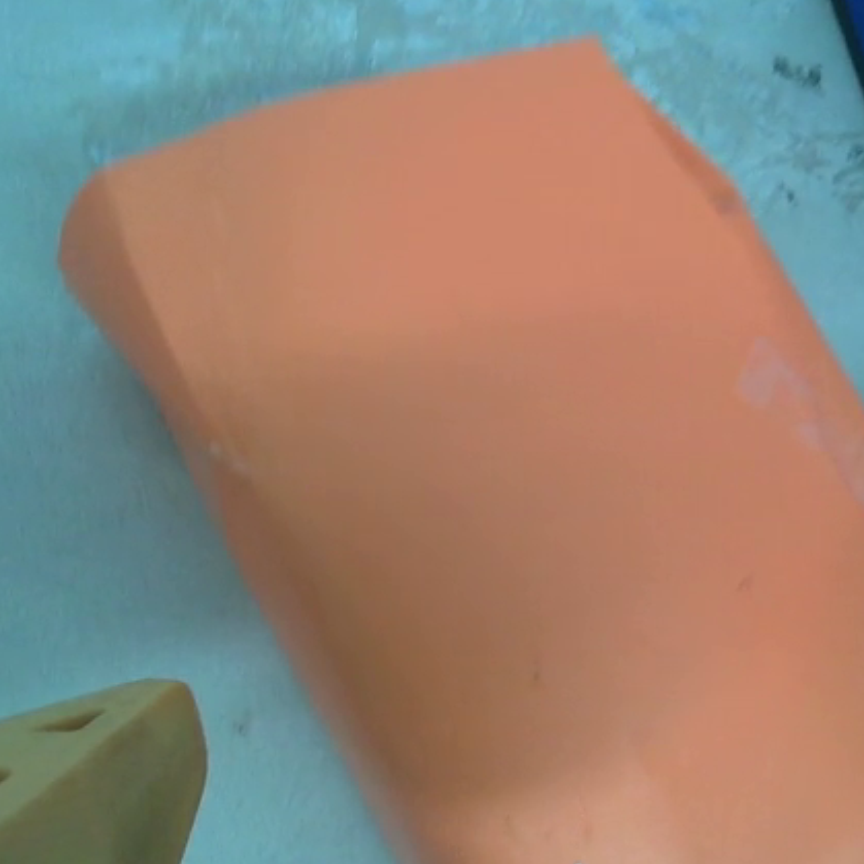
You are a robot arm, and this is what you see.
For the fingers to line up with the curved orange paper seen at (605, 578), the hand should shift 10 mm to the right.
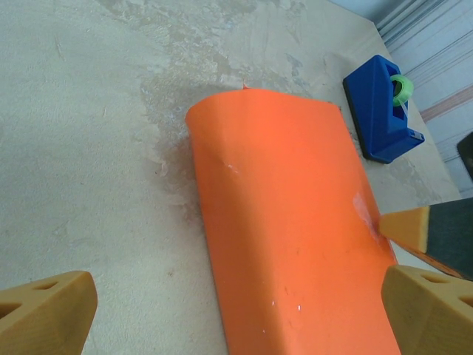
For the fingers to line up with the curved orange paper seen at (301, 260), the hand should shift 43 mm to the right.
